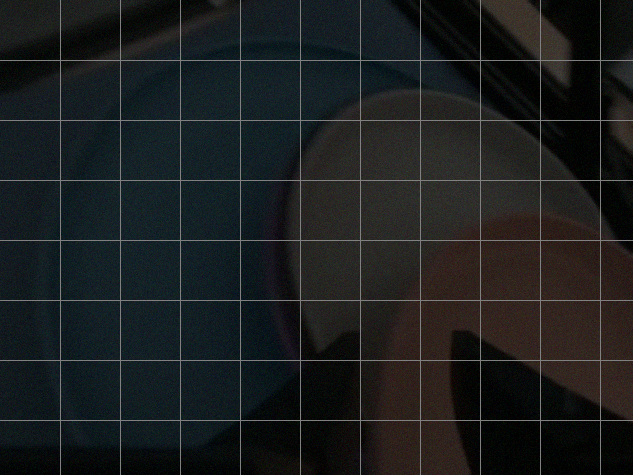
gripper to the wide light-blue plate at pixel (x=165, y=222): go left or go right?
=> left
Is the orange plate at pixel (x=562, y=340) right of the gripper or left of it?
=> right
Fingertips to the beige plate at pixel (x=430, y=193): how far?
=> 12.4 cm
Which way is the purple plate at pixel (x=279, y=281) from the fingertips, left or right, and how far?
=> 3.7 cm left
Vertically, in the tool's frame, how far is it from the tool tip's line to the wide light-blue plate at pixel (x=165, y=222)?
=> 0.9 cm up
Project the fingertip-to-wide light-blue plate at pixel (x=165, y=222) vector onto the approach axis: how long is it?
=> 7.6 cm
